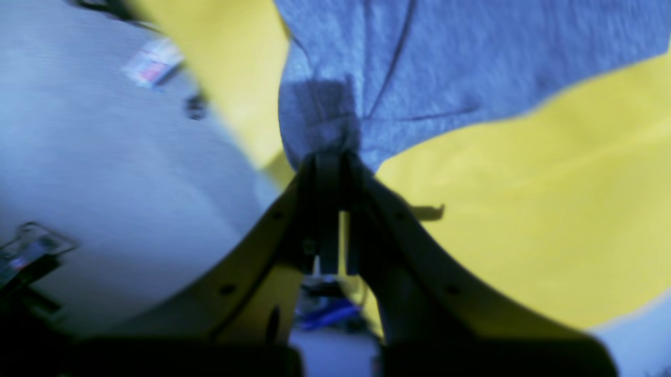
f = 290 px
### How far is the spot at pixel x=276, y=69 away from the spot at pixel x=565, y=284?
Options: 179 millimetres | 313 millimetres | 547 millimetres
313 millimetres

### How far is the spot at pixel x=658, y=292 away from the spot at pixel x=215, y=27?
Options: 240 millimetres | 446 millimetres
446 millimetres

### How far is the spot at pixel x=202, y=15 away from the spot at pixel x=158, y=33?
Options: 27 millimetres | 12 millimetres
27 millimetres

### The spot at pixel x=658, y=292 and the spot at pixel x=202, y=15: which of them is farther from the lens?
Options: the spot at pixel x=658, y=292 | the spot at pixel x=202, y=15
the spot at pixel x=658, y=292

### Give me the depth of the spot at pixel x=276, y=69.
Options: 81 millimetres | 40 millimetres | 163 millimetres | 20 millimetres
163 millimetres

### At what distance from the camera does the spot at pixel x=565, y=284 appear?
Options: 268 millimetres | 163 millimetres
268 millimetres

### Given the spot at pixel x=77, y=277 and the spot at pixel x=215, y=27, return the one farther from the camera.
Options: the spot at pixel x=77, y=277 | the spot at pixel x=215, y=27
the spot at pixel x=77, y=277

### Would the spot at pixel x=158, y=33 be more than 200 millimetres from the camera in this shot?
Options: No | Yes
No

